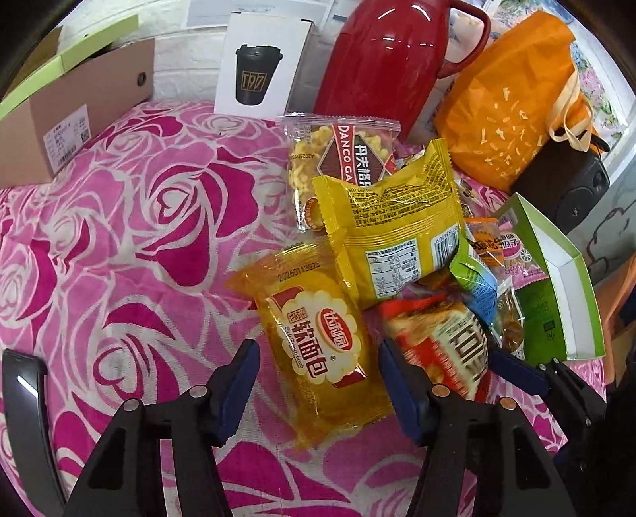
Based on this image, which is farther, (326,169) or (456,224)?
(326,169)

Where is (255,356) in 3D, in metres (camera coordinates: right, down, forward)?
(-0.030, 0.037, 0.109)

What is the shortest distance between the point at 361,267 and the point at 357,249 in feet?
0.038

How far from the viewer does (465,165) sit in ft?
0.972

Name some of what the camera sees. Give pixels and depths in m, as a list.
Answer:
- yellow bread pack (318, 338): 0.102 m

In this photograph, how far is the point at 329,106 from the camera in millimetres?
243

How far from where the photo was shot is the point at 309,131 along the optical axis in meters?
0.167

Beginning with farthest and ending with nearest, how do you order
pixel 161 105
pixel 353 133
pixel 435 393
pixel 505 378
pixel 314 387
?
pixel 161 105, pixel 353 133, pixel 505 378, pixel 314 387, pixel 435 393

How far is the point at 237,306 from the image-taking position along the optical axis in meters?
0.142

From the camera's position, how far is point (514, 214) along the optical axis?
0.226m

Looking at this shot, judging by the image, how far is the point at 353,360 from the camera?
0.102 m

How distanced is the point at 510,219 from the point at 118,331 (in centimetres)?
39.8

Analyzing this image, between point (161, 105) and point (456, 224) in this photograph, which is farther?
point (161, 105)

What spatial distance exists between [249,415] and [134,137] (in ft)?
0.990

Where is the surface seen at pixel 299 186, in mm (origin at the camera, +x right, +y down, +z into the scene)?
(-14, -67, 167)

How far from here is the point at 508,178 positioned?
32.9cm

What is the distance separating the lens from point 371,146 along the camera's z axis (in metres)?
0.169

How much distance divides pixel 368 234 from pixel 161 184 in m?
0.173
